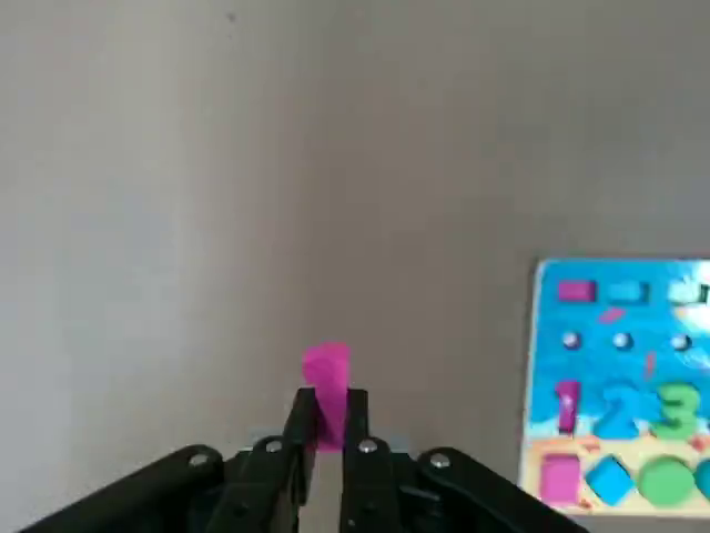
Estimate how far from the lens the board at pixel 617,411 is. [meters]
0.28
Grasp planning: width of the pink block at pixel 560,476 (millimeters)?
26
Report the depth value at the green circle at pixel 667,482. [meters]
0.28
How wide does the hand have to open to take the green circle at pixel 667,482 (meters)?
0.03
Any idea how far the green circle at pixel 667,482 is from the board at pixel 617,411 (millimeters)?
62
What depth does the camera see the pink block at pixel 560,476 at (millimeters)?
290
